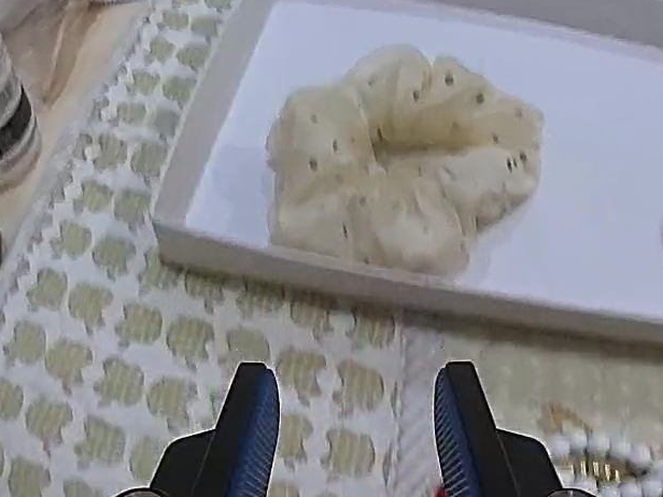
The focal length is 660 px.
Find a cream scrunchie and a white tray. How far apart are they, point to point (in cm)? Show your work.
Cream scrunchie: pixel (391, 162), depth: about 27.1 cm
White tray: pixel (660, 104), depth: about 34.3 cm
Offset in the image plane: about 16.1 cm
Depth offset = 34.3 - 27.1 = 7.2 cm
Straight-line distance = sqrt(offset in the image plane^2 + depth offset^2) = sqrt(16.1^2 + 7.2^2) = 17.6 cm
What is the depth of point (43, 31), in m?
0.337
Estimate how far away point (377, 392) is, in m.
0.247
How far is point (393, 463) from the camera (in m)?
0.231
